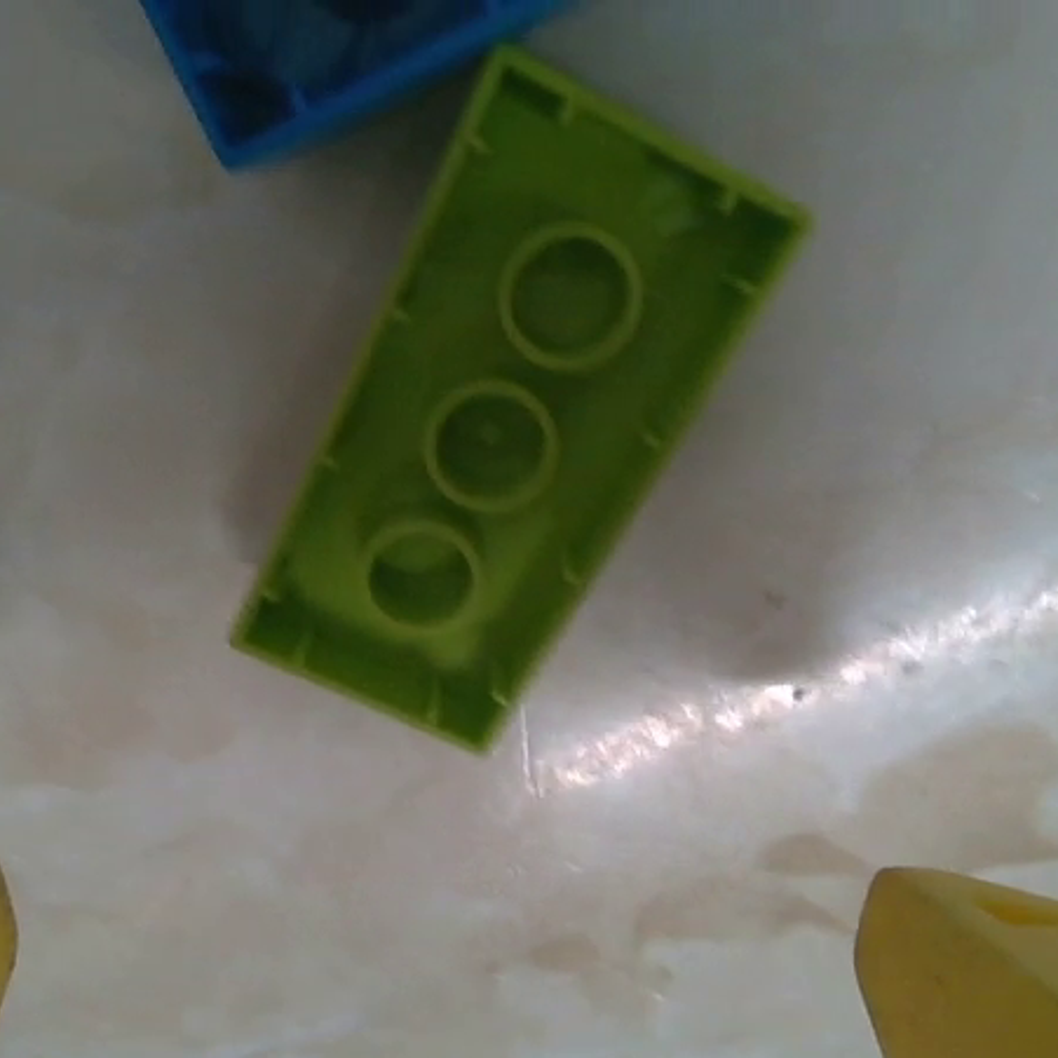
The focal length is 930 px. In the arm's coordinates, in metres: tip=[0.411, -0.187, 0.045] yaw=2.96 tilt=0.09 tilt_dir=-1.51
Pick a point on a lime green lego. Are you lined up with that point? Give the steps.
Lime green lego: at (582, 280)
Going straight down, the gripper lands at: (442, 753)
Error right in the picture ≈ 0.013 m
Error up in the picture ≈ 0.060 m
Picture right, in the arm's axes = (cos(yaw), sin(yaw)) = (cos(2.96), sin(2.96)) = (-0.984, 0.181)
Picture up, in the arm's axes = (-sin(yaw), cos(yaw)) = (-0.181, -0.984)
Move = error right · picture right + error up · picture up = 0.013 · (-0.984, 0.181) + 0.060 · (-0.181, -0.984) = (-0.024, -0.057) m
Goal = tip + move = (0.411, -0.187) + (-0.024, -0.057) = (0.387, -0.244) m
Distance to move = √((-0.024)² + (-0.057)²) = 0.062 m
Lined up (within 0.02 m)? 0.062 ≥ 0.02, so no
